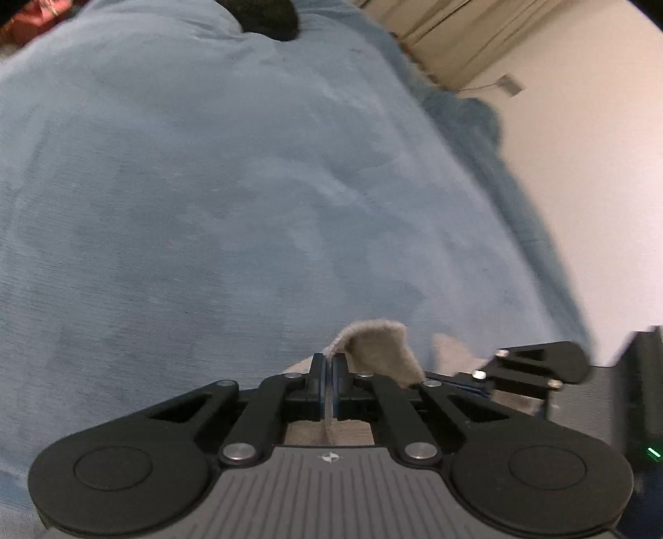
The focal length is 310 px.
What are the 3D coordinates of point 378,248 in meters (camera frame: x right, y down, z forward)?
(0.043, -0.040, 0.286)

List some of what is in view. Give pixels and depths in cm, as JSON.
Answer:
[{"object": "pale wall", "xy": [580, 165], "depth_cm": 90.7}, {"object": "blue blanket", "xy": [206, 207], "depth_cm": 19.5}]

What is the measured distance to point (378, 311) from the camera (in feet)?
0.808

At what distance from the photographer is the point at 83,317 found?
112 mm

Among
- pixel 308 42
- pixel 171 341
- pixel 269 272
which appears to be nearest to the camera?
pixel 171 341

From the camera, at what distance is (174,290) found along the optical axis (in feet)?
0.513

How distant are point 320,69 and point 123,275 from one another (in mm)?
559

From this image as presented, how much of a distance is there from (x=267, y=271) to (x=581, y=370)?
223 mm

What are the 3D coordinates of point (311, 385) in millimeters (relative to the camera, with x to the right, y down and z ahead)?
(-7, 32, 102)

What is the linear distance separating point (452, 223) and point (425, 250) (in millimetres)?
113

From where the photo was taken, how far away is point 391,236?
307 mm

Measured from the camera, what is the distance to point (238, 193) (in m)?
0.221

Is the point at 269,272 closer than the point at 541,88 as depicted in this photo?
Yes

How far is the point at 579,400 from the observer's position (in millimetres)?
137

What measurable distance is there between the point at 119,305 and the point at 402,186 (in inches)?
13.64

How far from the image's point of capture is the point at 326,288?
22.7 centimetres

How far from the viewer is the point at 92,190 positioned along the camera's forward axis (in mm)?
137

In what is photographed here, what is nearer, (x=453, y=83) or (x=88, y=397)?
(x=88, y=397)
